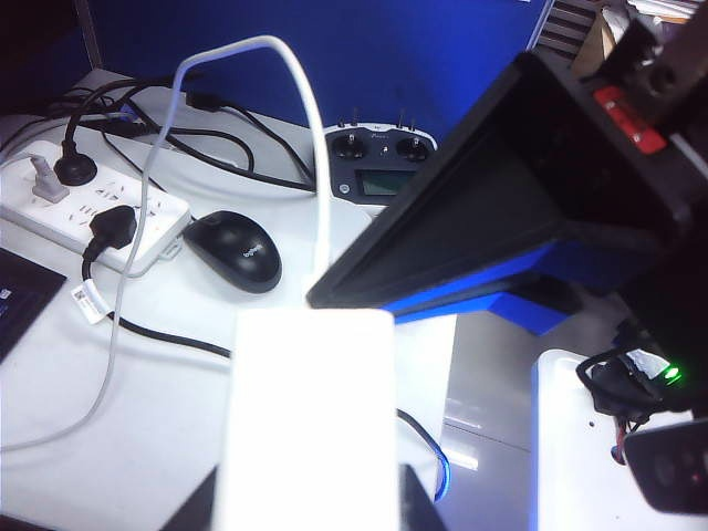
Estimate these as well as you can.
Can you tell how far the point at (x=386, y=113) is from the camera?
~710 millimetres.
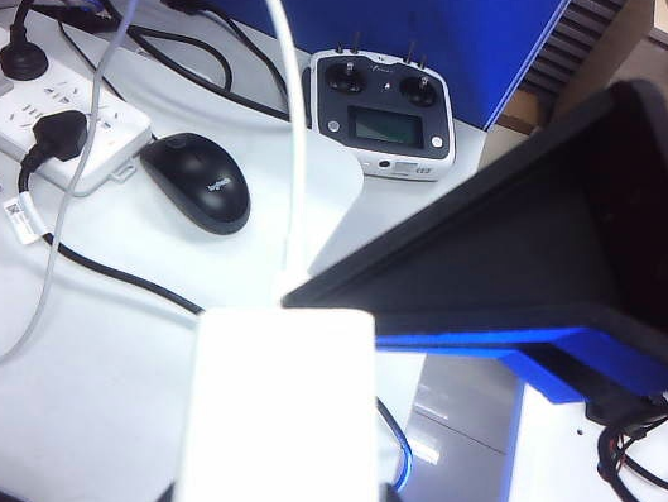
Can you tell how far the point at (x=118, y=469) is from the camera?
~361 millimetres.
